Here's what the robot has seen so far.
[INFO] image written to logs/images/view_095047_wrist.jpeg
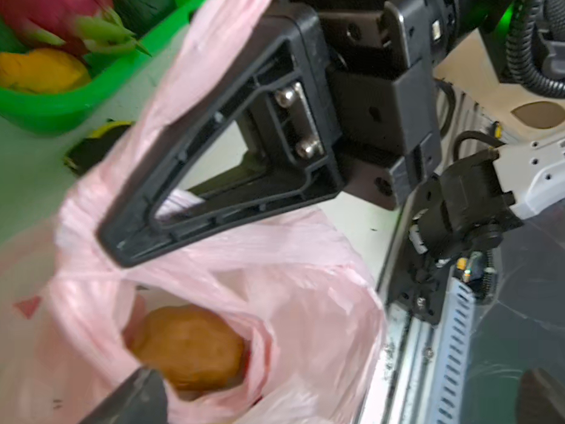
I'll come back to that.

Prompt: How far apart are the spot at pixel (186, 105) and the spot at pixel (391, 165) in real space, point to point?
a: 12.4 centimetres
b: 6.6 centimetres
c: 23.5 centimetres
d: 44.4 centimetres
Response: b

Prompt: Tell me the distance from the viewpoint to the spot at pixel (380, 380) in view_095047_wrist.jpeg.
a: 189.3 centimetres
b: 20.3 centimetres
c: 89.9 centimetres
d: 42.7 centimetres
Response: d

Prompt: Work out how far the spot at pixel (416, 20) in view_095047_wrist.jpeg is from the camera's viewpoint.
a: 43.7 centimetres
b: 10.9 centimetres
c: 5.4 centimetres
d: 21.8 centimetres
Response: b

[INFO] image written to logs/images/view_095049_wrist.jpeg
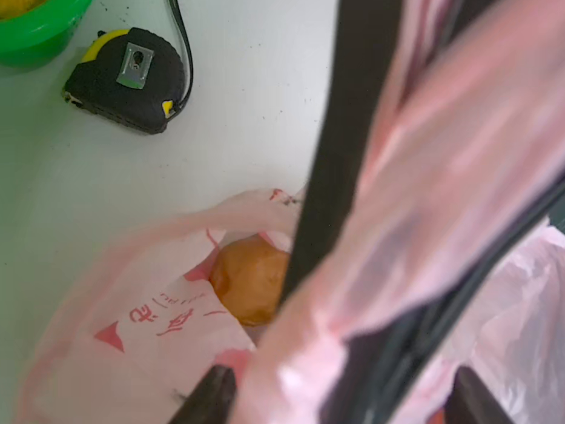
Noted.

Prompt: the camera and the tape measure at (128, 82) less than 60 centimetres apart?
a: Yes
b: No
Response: a

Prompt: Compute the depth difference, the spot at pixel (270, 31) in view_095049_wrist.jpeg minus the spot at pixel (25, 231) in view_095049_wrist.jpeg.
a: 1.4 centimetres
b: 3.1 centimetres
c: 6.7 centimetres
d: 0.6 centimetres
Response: c

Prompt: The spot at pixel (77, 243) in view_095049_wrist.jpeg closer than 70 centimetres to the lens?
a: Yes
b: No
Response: a

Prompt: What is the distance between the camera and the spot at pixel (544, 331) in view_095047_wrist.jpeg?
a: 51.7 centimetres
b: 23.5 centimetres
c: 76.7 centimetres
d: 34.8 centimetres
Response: a

